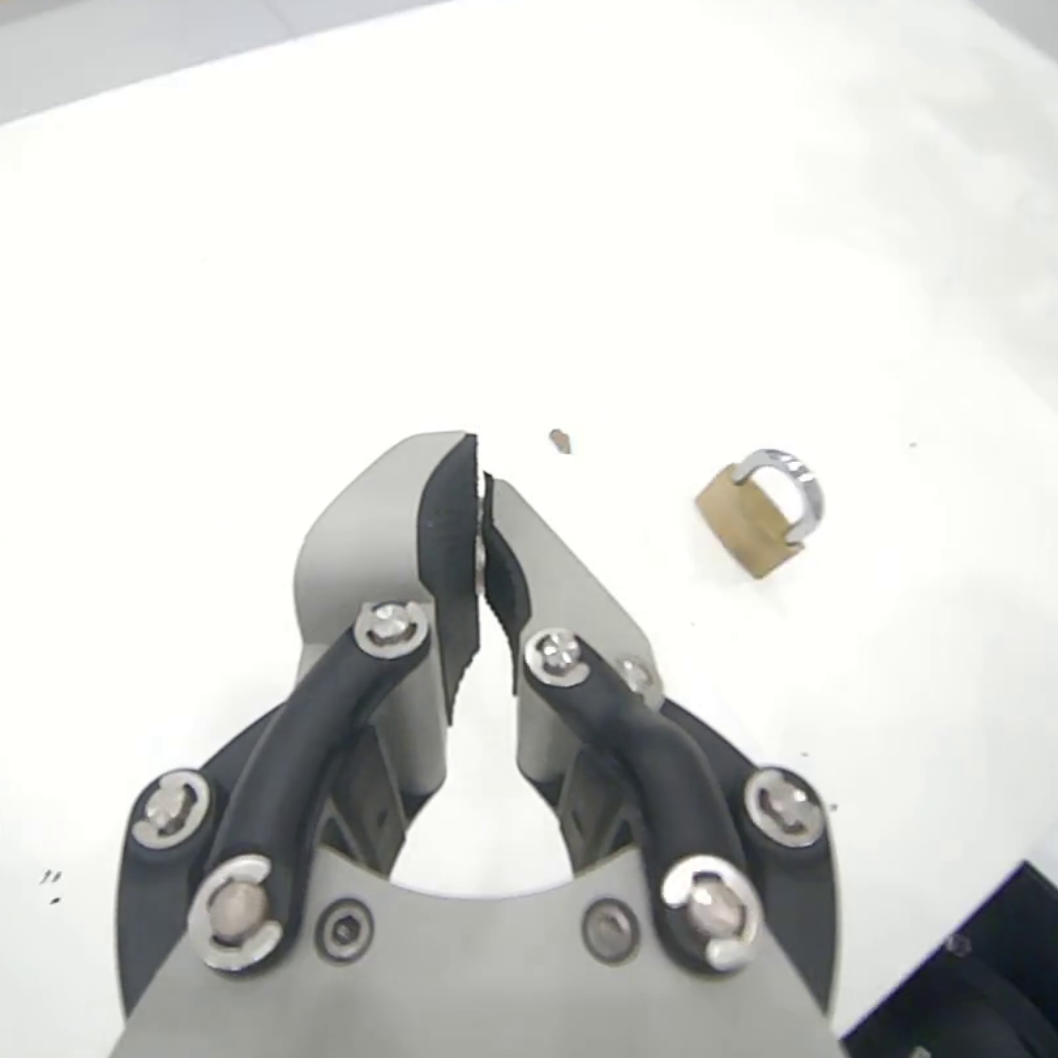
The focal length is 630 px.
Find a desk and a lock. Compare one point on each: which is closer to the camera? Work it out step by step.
Desk: at (230, 255), depth: about 32.3 cm
Lock: at (748, 536), depth: about 25.7 cm
Comparison: 25.7 < 32.3
Answer: lock
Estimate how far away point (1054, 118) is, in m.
0.45
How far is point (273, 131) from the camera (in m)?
0.37
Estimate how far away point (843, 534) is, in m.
0.28
